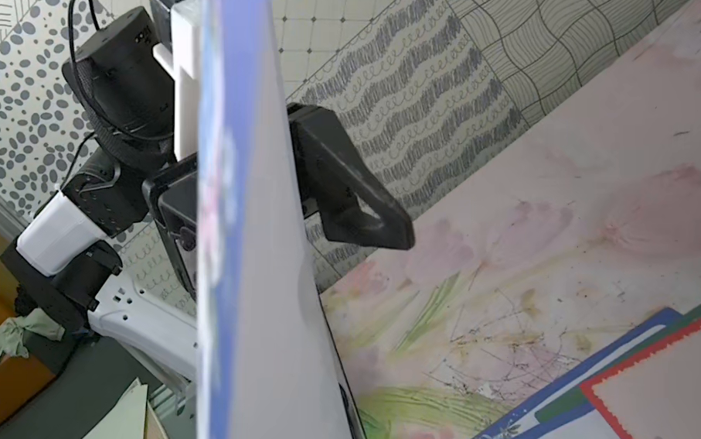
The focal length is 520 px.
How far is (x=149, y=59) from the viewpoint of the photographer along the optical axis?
287 millimetres

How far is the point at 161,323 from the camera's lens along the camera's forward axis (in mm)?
530

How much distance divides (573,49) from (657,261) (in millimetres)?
365

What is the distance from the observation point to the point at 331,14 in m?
0.729

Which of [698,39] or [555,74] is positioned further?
[555,74]

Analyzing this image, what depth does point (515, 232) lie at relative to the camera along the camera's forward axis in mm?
716

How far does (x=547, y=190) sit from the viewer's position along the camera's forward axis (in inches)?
28.82

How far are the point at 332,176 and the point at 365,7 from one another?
0.542 metres

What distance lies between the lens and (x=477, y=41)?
0.804 metres

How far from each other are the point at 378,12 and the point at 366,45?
42mm

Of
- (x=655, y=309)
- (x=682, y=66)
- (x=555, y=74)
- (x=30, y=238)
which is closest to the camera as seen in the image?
(x=30, y=238)

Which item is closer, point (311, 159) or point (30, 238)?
point (311, 159)

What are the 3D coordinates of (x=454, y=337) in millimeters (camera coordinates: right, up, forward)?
(106, -123, 662)

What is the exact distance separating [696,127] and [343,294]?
440 mm

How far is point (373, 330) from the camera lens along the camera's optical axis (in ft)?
2.429

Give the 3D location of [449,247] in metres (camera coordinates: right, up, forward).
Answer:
(0.118, -0.032, 0.765)

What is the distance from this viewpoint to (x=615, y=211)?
2.149ft

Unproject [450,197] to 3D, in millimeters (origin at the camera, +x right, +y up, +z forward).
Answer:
(132, 33, 833)

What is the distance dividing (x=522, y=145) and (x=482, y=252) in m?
0.181

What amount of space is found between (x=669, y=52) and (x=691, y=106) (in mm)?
111

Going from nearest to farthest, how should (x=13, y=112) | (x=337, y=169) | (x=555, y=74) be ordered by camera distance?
1. (x=337, y=169)
2. (x=13, y=112)
3. (x=555, y=74)

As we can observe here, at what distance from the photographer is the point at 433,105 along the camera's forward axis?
0.826m

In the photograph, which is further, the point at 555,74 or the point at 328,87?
the point at 555,74
